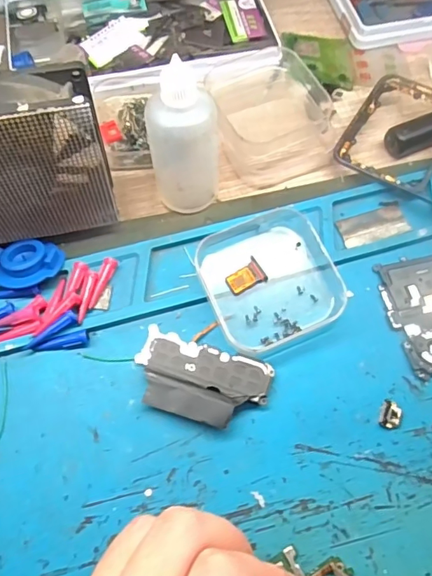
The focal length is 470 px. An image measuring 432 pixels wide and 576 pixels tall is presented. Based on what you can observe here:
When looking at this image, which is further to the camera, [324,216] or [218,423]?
[324,216]

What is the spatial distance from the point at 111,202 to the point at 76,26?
173 millimetres

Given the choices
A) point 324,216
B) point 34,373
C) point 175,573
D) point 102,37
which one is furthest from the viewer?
point 102,37

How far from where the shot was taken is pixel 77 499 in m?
0.203

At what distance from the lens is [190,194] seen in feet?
0.832

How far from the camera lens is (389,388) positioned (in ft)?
0.737

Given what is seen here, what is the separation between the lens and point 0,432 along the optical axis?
21.3 cm

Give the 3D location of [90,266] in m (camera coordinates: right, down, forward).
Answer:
(-0.064, -0.011, 0.240)

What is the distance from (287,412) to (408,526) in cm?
6.6

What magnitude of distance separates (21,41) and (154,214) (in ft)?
0.560

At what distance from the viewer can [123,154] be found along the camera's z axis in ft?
0.936

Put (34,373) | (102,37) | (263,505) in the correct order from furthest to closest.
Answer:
(102,37), (34,373), (263,505)

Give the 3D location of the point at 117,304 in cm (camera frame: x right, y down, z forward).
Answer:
(-5.0, 0.8, 23.8)

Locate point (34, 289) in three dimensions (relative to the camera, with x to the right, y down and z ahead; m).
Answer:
(-0.092, 0.001, 0.238)

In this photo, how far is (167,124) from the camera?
219 mm

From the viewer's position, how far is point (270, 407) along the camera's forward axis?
0.721ft

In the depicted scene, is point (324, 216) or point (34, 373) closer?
point (34, 373)

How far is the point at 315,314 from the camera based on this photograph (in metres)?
0.237

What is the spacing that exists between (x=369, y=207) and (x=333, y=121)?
0.230ft

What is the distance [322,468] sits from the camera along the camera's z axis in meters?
0.209

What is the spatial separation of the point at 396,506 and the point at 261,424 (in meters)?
0.065

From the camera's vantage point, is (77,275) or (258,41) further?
(258,41)

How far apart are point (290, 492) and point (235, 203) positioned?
0.499ft
